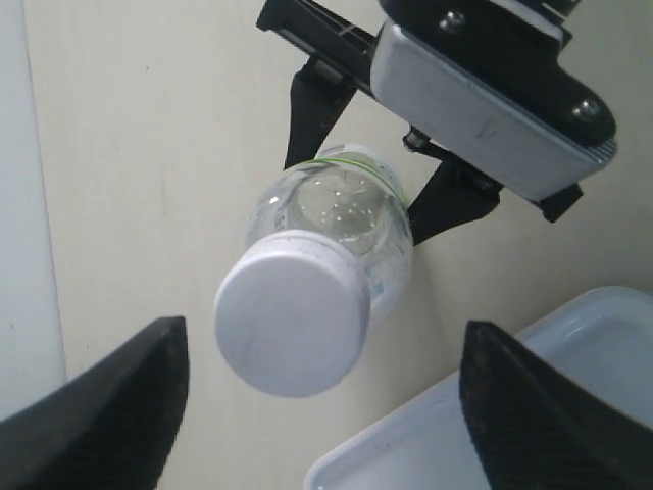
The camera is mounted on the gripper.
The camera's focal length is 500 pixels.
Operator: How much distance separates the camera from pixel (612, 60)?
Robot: approx. 11.6 inches
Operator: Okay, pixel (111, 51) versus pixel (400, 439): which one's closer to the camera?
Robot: pixel (400, 439)
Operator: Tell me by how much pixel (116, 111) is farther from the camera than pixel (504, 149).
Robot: approx. 12.5 inches
